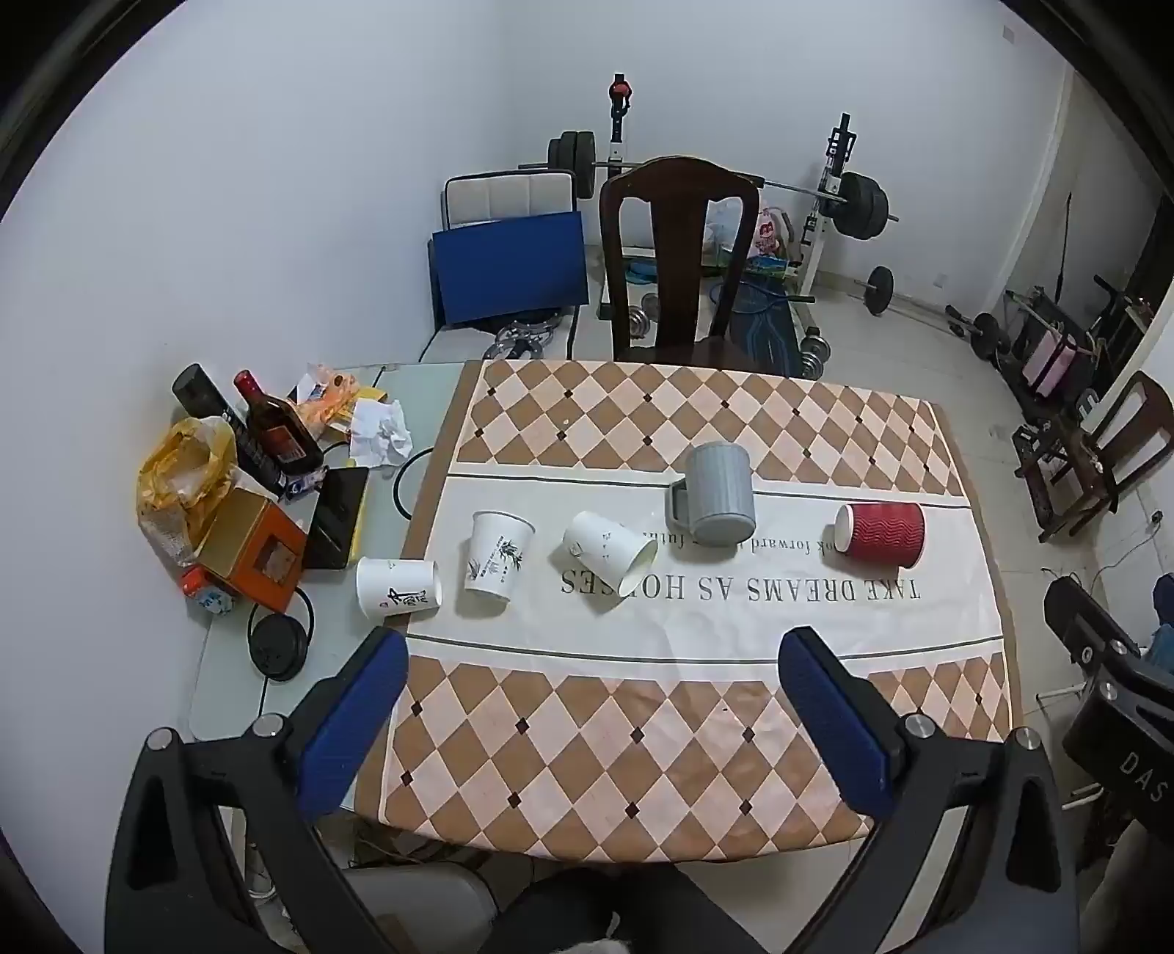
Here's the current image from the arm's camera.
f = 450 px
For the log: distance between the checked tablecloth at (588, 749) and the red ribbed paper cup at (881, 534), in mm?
418 mm.

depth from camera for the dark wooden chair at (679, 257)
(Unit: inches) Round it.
40 in.

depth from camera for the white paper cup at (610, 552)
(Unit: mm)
463 mm.

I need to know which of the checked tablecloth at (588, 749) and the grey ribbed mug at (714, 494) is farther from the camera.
The grey ribbed mug.

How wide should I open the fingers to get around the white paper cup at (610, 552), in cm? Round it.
6 cm.

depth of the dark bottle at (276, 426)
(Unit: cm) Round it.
51 cm.

